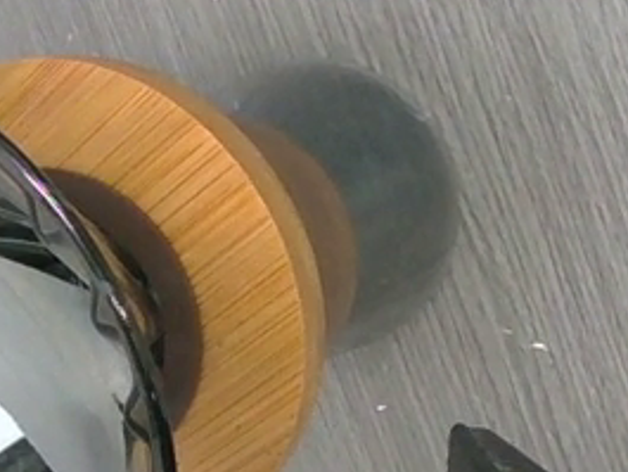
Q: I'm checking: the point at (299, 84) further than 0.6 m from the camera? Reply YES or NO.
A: NO
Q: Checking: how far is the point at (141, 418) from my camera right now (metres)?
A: about 0.135 m
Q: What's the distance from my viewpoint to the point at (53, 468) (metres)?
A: about 0.116 m
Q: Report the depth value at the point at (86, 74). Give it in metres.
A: about 0.182 m
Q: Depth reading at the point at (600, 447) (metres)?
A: about 0.312 m
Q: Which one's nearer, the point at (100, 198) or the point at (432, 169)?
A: the point at (100, 198)
